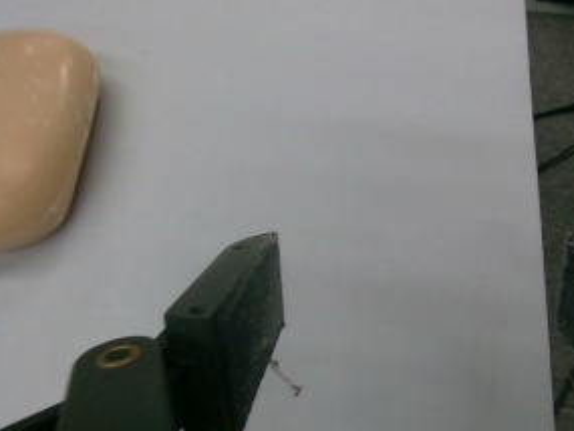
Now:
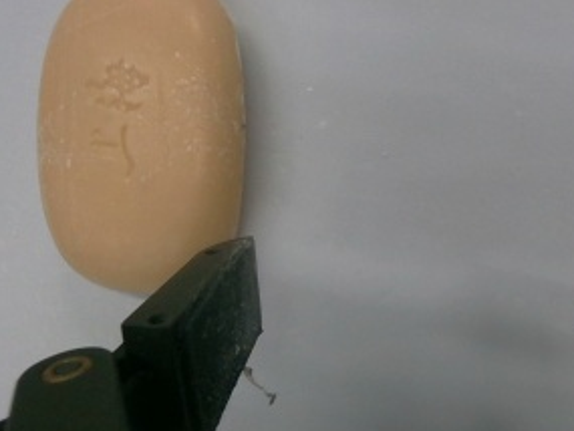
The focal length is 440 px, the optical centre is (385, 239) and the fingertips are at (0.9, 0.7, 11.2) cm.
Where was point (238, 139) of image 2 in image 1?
[80, 127]
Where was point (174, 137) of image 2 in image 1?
[16, 114]
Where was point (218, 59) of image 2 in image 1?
[72, 72]
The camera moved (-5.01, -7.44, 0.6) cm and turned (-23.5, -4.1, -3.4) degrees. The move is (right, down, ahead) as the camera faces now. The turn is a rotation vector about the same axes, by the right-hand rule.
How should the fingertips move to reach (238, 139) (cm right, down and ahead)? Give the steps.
Match in image 1: (80, 127)
Lens distortion: small
Without the rotation = (80, 127) rotated by (23.5, 4.1, 3.4) degrees = (76, -111)
Shift in y = -111 − 139 = -250 px
Pixels from centre = -111 − 239 = -350 px
Depth = (focal length × move down − pixels from centre × move ahead) / shift = (440 × (-7.44) − (-350) × 0.6) / (-250) = (-3273.6 − (-210)) / (-250) = -3063.6 / (-250) = 12.3 cm
Right of the camera = (x − centre x) × depth / focal length = (238 − 385) × 12.3 / 440 = -4.1 cm
Down from the camera = (y − centre y) × depth / focal length = (139 − 239) × 12.3 / 440 = -2.8 cm
From the fingertips = (right, down, depth) − fingertips = (-4.1, -2.8, 12.3) − (0.9, 0.7, 11.2) = (-5.0, -3.5, 1.1) cm
Between the fingers? no
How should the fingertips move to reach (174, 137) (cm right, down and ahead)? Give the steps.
Match in image 1: (16, 114)
Lens distortion: small
Without the rotation = (16, 114) rotated by (23.5, 4.1, 3.4) degrees = (1, -132)
Shift in y = -132 − 137 = -269 px
Pixels from centre = -132 − 239 = -371 px
Depth = (focal length × move down − pixels from centre × move ahead) / shift = (440 × (-7.44) − (-371) × 0.6) / (-269) = (-3273.6 − (-222.6)) / (-269) = -3051 / (-269) = 11.3 cm
Right of the camera = (x − centre x) × depth / focal length = (174 − 385) × 11.3 / 440 = -5.4 cm
Down from the camera = (y − centre y) × depth / focal length = (137 − 239) × 11.3 / 440 = -2.6 cm
From the fingertips = (right, down, depth) − fingertips = (-5.4, -2.6, 11.3) − (0.9, 0.7, 11.2) = (-6.3, -3.3, 0.1) cm
Between the fingers? no
